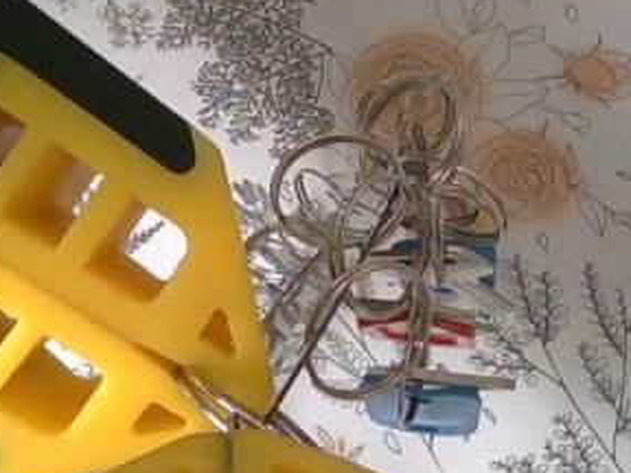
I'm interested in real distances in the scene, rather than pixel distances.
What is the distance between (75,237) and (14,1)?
2.8cm

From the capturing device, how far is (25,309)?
9.7cm

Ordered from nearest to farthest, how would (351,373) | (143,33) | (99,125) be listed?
1. (99,125)
2. (351,373)
3. (143,33)

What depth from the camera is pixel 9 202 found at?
0.094 meters

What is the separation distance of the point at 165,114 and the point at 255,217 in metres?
0.164

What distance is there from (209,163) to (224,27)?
0.187 m

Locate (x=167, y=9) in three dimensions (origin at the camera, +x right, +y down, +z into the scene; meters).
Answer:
(-0.051, -0.078, 0.285)

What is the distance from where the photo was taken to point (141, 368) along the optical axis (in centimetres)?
10.5

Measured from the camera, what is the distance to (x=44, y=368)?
0.364 feet

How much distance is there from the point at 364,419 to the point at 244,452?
16.7cm

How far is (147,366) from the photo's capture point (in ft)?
0.344

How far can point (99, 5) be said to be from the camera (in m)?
0.289

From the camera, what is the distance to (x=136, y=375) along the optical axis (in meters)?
0.105

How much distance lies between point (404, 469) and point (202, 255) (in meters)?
0.156

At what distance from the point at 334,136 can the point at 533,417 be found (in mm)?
97

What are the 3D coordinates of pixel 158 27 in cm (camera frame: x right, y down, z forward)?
(-5.4, -7.1, 28.4)

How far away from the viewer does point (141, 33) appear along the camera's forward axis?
0.284 meters

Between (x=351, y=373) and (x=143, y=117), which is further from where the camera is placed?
(x=351, y=373)

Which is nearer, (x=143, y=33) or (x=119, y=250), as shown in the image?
(x=119, y=250)

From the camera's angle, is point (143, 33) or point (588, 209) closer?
point (588, 209)

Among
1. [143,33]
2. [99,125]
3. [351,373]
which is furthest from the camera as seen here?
[143,33]

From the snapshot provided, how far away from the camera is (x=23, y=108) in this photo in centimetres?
9.4

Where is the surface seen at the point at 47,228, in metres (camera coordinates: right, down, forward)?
(-0.032, -0.001, 0.100)
